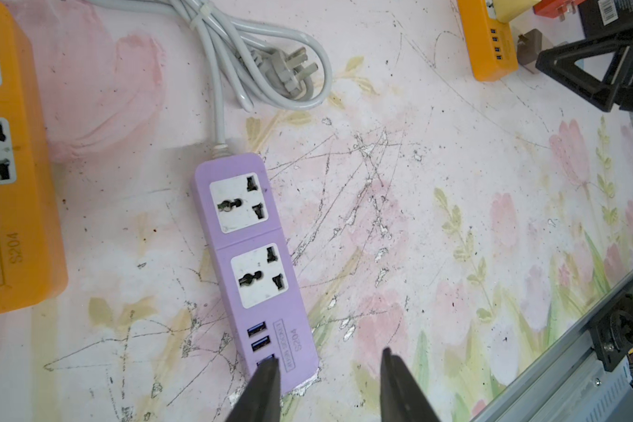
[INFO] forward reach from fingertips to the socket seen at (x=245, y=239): 120 millimeters
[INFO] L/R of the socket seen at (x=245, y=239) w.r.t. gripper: left
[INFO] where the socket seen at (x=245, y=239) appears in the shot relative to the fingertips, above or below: above
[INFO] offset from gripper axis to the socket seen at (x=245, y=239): left by 59 millimeters; down by 34 millimeters
